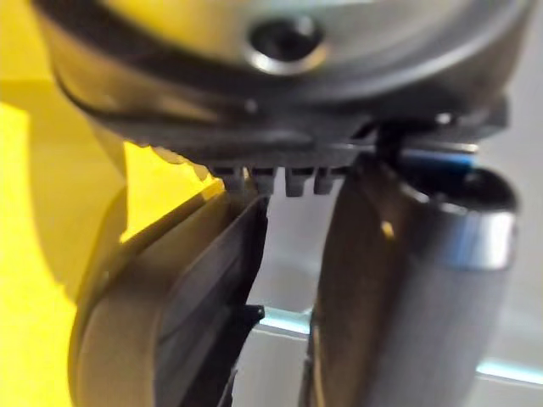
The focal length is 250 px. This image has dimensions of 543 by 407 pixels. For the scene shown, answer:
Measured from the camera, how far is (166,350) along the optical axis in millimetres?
85

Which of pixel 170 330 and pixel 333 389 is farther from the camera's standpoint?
pixel 170 330

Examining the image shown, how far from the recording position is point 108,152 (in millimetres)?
99

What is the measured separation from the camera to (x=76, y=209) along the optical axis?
0.309 ft

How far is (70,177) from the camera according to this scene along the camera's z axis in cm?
8.9

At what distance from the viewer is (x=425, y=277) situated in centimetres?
4.5

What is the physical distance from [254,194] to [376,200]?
84mm

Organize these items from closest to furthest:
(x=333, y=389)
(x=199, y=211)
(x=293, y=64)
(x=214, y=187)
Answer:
(x=293, y=64) → (x=333, y=389) → (x=199, y=211) → (x=214, y=187)

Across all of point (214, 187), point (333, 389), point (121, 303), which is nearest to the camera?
point (333, 389)

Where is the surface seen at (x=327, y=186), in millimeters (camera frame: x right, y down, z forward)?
(21, -16, 121)

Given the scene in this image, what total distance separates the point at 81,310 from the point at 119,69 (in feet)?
0.349

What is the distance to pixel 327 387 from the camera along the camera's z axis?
6.4 cm

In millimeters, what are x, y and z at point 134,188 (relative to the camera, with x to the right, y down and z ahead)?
(-64, -13, 109)

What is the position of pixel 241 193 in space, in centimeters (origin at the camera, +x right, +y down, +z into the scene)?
(-2.0, -1.2, 12.1)

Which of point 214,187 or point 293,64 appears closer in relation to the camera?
point 293,64

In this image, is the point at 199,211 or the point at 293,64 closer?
the point at 293,64

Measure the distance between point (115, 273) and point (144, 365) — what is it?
0.047 m

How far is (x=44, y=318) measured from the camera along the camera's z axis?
0.094 meters

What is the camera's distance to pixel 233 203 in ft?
0.382

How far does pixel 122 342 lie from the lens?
0.267 feet

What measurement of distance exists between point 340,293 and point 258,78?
5.0 cm

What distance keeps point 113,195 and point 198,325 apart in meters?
0.063

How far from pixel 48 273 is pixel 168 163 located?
0.062m
